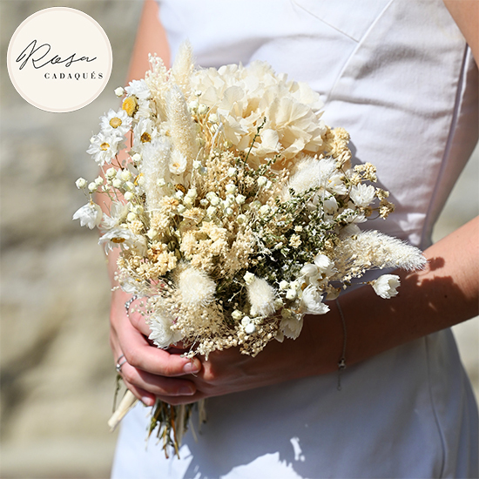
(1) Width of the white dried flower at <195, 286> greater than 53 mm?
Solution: no
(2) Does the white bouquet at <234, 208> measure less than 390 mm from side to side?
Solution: yes
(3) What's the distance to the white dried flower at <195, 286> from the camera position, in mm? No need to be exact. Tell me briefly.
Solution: 473 mm from the camera.
